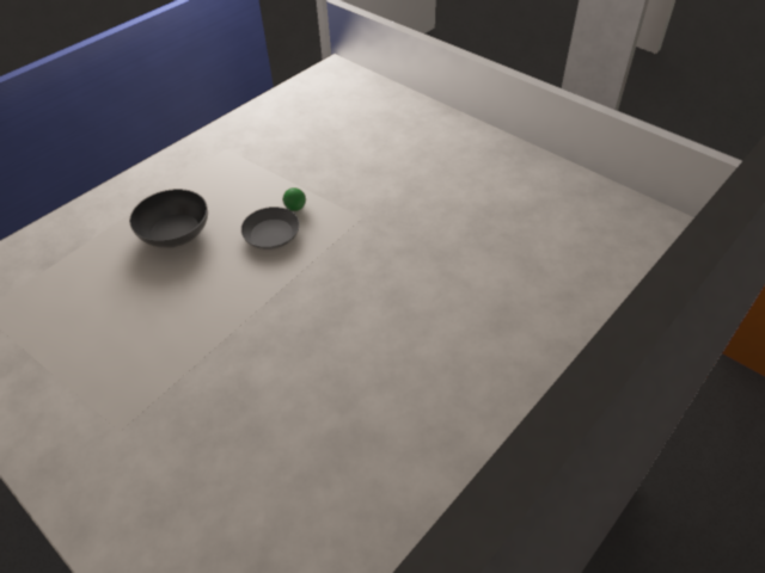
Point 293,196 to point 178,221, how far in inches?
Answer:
8.2
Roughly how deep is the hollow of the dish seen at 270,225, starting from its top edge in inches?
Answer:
0.7
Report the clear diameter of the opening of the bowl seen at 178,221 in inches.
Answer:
5.0
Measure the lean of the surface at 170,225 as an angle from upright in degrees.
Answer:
90
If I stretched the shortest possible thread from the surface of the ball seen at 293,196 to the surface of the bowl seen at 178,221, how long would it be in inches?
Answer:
5.0
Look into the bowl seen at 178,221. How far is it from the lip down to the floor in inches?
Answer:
1.5
